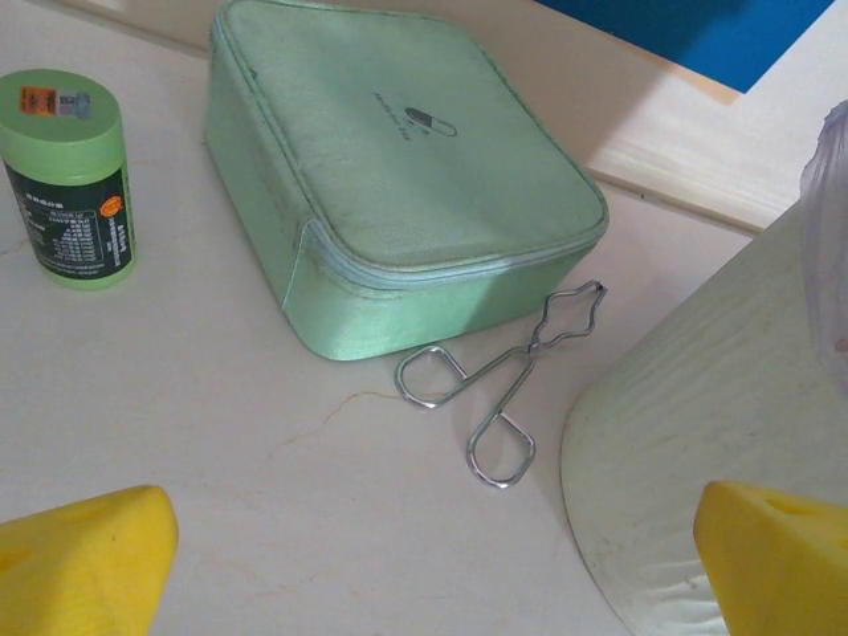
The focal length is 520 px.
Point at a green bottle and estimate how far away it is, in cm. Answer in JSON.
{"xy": [62, 153], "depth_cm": 22.2}
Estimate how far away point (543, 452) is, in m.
0.348
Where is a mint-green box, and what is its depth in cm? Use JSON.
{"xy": [414, 211], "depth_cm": 29.7}
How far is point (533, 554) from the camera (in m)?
0.306
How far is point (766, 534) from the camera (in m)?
0.076
